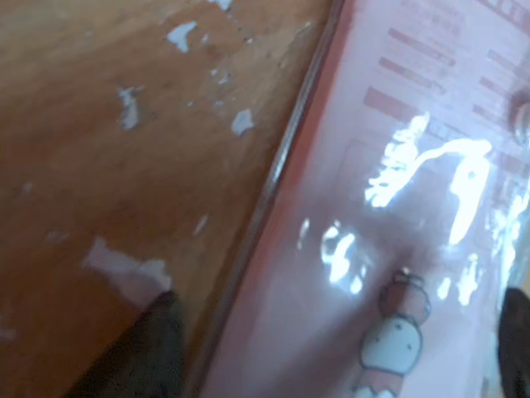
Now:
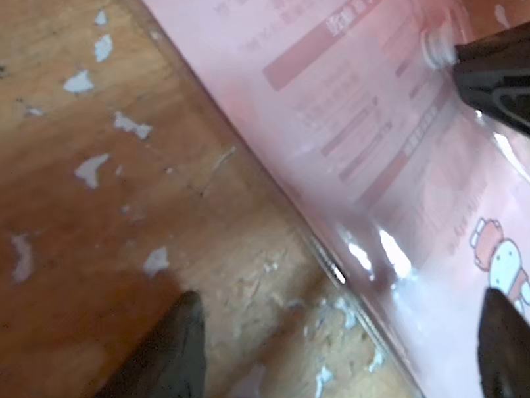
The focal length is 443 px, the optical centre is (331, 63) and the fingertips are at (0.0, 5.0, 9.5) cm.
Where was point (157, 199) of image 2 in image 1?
[240, 66]
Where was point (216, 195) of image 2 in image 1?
[292, 65]
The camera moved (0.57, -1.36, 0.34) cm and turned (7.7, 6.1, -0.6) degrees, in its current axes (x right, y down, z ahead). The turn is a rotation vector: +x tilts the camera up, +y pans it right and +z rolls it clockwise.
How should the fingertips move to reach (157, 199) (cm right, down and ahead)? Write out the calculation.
Same point in image 1: (240, 66)
Lens distortion: small, but non-square pixels can throw off triangulation
Depth by eye: about 9.7 cm
Right of the camera: about -3.8 cm
Down from the camera: about 2.8 cm
Offset = (right, down, depth) - fingertips = (-3.8, 2.8, 9.7) - (0.0, 5.0, 9.5) = (-3.8, -2.2, 0.2) cm
Between the fingers? no
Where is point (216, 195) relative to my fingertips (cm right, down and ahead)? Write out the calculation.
Same point in image 1: (292, 65)
Lens distortion: small, but non-square pixels can throw off triangulation
Depth by eye: about 10.3 cm
Right of the camera: about -2.7 cm
Down from the camera: about 2.9 cm
Offset = (right, down, depth) - fingertips = (-2.7, 2.9, 10.3) - (0.0, 5.0, 9.5) = (-2.7, -2.1, 0.8) cm
Between the fingers? no
